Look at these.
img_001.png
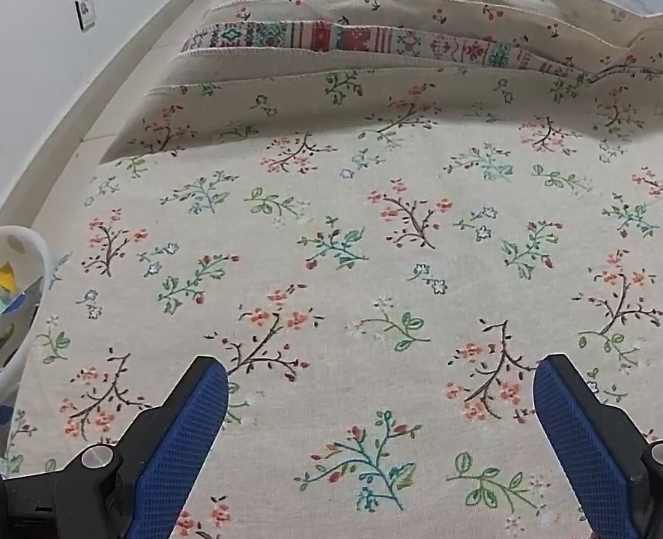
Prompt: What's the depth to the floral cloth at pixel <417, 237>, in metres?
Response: About 0.272 metres

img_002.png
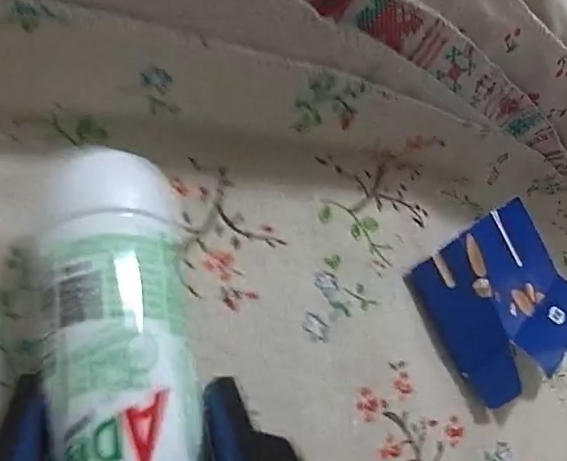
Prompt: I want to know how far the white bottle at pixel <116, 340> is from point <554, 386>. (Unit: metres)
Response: About 0.230 metres

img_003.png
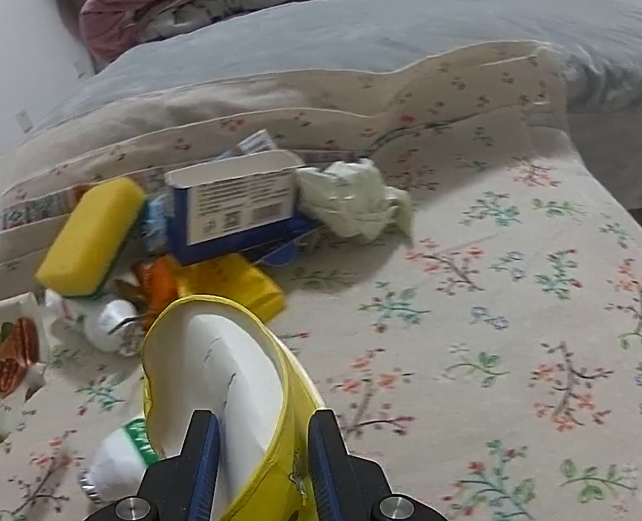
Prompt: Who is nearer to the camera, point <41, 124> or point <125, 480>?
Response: Point <125, 480>

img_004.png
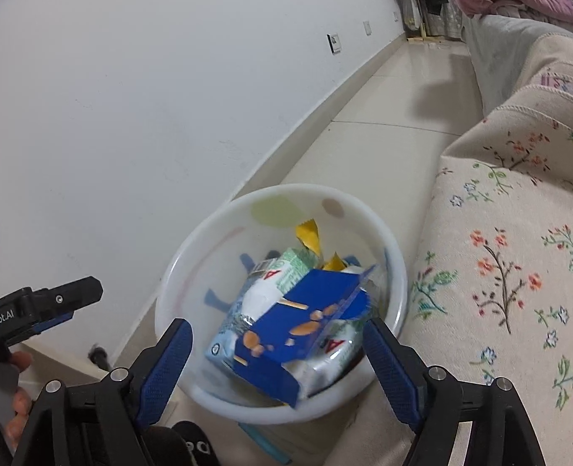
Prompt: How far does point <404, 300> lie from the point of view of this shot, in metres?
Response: About 0.126 metres

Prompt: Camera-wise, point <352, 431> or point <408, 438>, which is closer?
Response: Point <408, 438>

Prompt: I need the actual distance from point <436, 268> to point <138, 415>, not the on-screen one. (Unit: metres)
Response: About 0.144 metres

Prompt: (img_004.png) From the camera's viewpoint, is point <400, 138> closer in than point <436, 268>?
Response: No

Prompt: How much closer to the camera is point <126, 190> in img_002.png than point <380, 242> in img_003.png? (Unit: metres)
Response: 0.212 metres

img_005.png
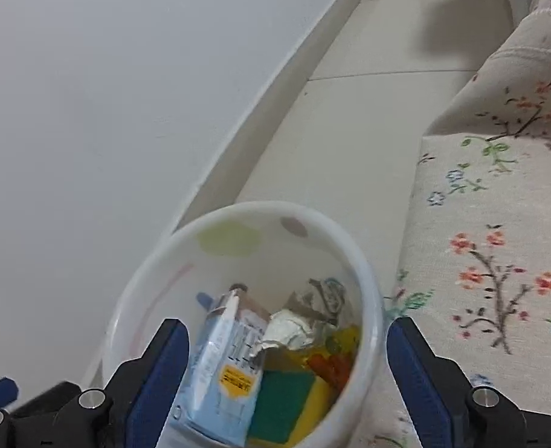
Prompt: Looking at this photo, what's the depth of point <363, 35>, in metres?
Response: About 1.038 metres

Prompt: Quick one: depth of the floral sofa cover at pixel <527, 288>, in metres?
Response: About 0.130 metres

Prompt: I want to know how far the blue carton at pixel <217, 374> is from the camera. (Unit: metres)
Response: About 0.243 metres

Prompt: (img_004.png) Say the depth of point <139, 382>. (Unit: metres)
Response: About 0.061 metres

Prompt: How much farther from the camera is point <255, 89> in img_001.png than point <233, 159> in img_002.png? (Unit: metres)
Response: 0.144 metres

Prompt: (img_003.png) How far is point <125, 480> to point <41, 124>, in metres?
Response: About 0.361 metres

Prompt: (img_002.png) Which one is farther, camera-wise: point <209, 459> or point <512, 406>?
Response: Point <512, 406>

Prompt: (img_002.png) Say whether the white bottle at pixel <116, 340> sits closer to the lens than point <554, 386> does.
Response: Yes

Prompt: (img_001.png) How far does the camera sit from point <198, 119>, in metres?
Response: About 0.344 metres

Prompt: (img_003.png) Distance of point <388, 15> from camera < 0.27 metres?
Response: No

